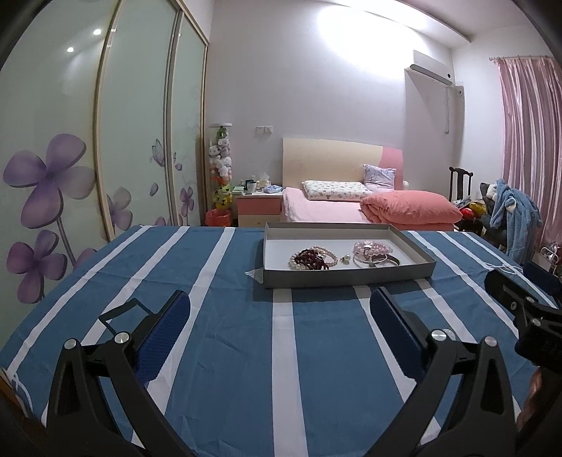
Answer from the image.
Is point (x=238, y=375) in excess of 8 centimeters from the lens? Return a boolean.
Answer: True
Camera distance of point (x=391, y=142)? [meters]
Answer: 2.248 meters
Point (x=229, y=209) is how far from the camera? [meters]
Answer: 2.228 meters
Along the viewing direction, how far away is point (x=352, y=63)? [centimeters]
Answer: 189.5 centimeters
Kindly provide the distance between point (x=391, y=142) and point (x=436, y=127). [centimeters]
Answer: 86.8 centimeters
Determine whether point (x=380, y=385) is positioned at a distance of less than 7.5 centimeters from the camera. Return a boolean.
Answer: False
